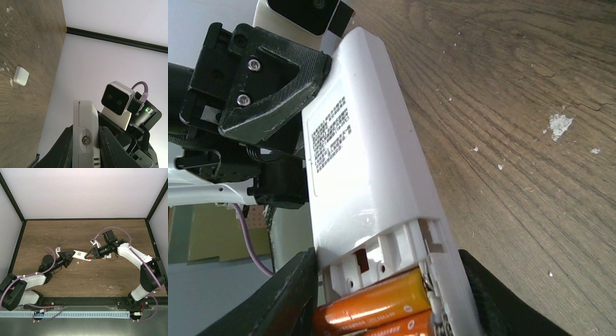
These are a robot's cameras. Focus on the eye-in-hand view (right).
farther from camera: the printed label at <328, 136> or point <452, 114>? It's point <452, 114>.
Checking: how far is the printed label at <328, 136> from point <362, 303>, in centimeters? roughly 6.1 centimeters
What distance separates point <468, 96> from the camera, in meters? Approximately 0.283 meters.
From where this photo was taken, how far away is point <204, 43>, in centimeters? Maybe 15.8 centimeters.
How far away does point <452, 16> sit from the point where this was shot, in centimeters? Depth: 30.9 centimeters.
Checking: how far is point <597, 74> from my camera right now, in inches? Depth: 7.5 inches.
